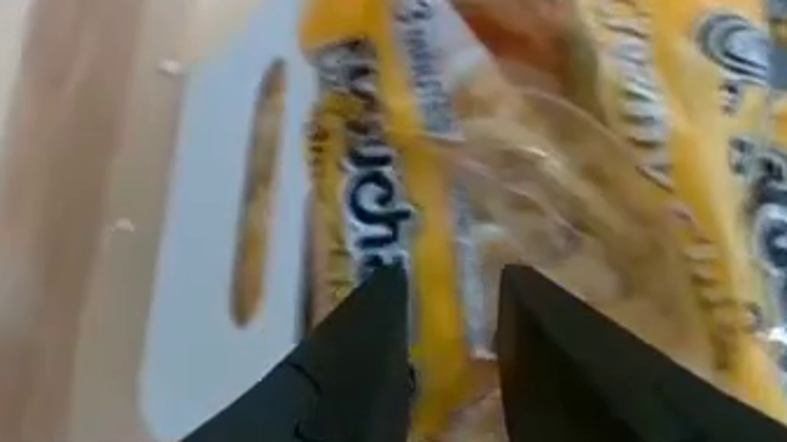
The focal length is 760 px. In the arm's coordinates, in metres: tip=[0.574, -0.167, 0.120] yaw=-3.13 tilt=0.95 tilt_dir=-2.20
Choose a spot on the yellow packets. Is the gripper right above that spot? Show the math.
Yellow packets: pixel (398, 213)
Where the gripper would land: (143, 360)
Error right in the image ~ 0.015 m
Error up in the image ~ 0.023 m
Image right, in the arm's axes = (cos(yaw), sin(yaw)) = (cos(-3.13), sin(-3.13)) = (-1.000, -0.012)
Image up, in the arm's axes = (-sin(yaw), cos(yaw)) = (0.012, -1.000)
Move = error right * image right + error up * image up = 0.015 * (-1.000, -0.012) + 0.023 * (0.012, -1.000) = (-0.015, -0.023) m
New position = tip + move = (0.574, -0.167) + (-0.015, -0.023) = (0.559, -0.190) m
Distance to move = sqrt((-0.015)**2 + (-0.023)**2) = 0.027 m
Lined up (within 0.02 m)? 0.027 >= 0.02, so no
